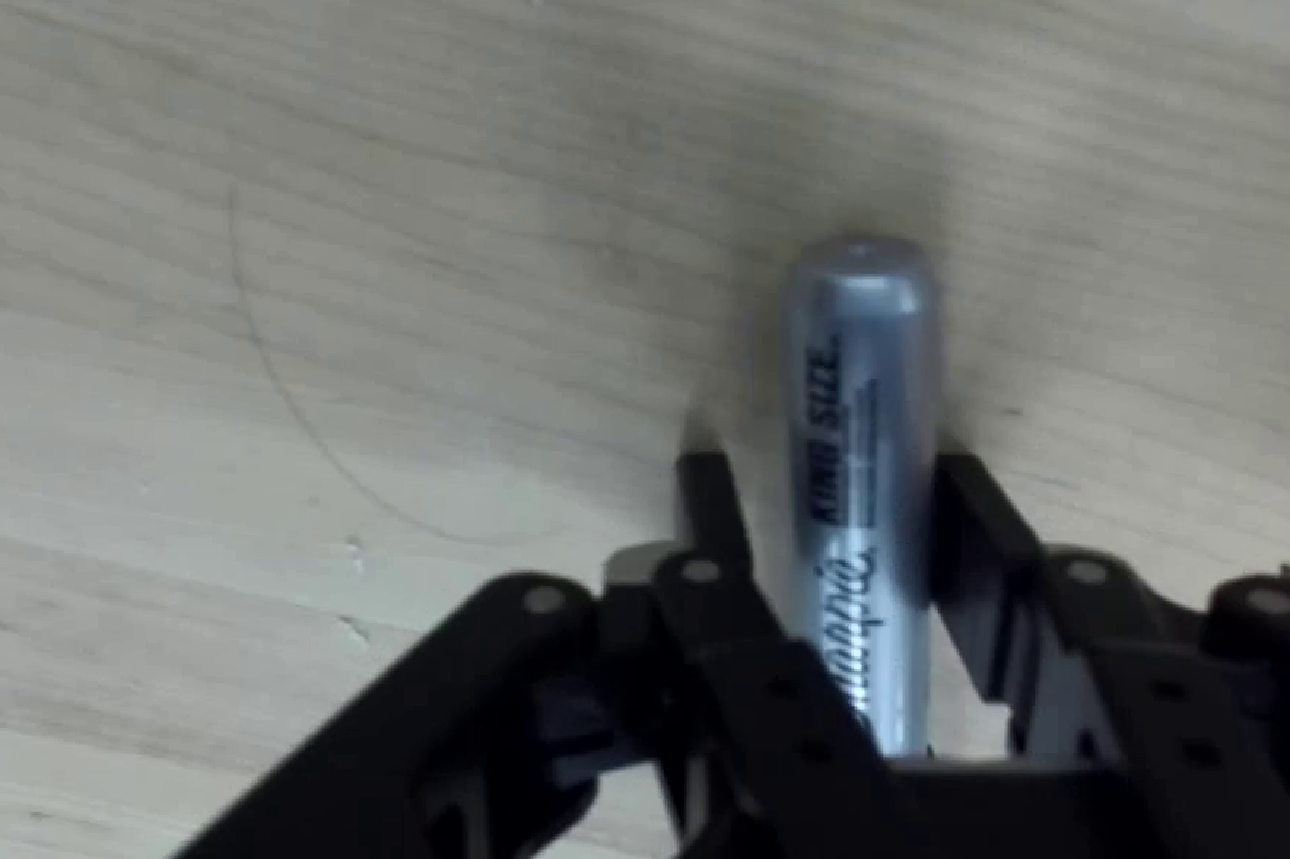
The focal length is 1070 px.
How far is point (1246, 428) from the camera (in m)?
0.166
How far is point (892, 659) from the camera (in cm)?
16.8
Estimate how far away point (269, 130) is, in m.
0.143
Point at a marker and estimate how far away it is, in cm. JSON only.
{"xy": [861, 280], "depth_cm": 14.3}
